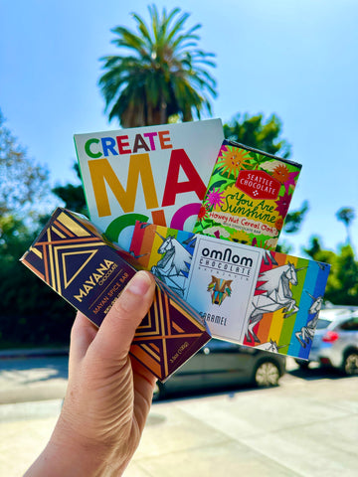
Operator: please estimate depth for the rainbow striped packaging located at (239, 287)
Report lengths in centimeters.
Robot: 41 cm from the camera.
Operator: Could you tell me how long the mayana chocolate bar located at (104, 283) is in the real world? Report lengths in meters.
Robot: That's around 0.13 m.
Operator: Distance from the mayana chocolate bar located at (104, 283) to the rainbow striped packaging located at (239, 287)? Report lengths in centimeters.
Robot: roughly 10 cm
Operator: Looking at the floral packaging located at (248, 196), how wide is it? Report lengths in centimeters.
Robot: 7 cm or so.
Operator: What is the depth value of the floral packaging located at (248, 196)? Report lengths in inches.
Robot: Depth: 17 in.
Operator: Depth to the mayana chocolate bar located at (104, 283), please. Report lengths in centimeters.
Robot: I'd estimate 38 cm.
